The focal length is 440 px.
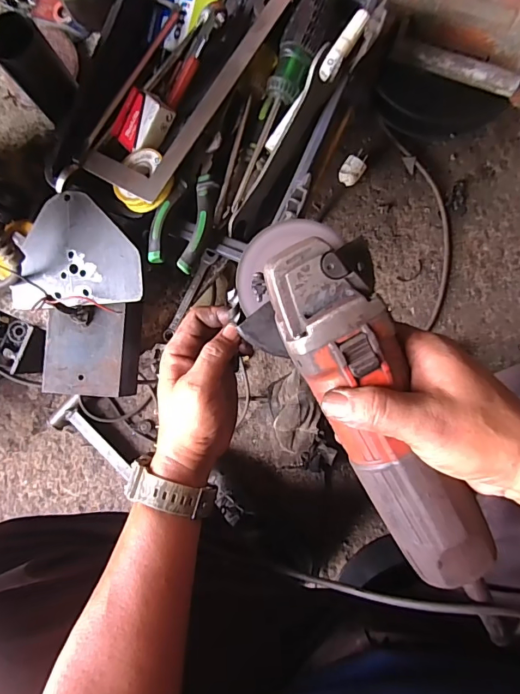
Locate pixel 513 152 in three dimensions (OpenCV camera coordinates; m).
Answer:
(0.424, -0.326, 0.739)

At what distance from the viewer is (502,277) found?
73.0cm

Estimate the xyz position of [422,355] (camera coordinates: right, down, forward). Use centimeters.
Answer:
(10.0, 0.5, 27.2)

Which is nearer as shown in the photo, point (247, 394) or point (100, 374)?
point (100, 374)

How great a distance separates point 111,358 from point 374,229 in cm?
52.4

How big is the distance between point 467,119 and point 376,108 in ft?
0.500

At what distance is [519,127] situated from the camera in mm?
743

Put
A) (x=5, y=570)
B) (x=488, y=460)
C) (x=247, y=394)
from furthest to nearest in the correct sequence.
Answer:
(x=247, y=394) → (x=5, y=570) → (x=488, y=460)

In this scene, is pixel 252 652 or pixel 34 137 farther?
pixel 34 137

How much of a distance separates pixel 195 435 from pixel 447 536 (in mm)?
186

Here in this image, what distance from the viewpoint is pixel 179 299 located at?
0.470 m

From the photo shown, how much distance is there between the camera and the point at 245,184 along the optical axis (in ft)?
1.274

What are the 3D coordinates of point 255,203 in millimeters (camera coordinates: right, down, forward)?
(-5, -133, 401)

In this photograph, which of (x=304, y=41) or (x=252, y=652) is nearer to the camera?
(x=304, y=41)

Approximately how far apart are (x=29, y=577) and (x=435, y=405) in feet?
1.082

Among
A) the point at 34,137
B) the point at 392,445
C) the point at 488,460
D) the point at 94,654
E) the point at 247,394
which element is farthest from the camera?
the point at 247,394

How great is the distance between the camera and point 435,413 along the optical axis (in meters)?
0.243

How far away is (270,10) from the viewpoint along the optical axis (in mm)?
370

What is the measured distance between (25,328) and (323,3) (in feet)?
1.425

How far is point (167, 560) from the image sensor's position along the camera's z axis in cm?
33.0

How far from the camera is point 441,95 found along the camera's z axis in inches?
28.49

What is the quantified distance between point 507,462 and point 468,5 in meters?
0.482

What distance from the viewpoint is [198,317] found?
370mm
